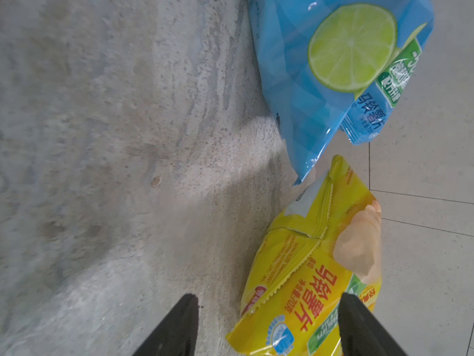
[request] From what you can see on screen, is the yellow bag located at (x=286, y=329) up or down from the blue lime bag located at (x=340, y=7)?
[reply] down
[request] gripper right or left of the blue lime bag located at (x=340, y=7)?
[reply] left
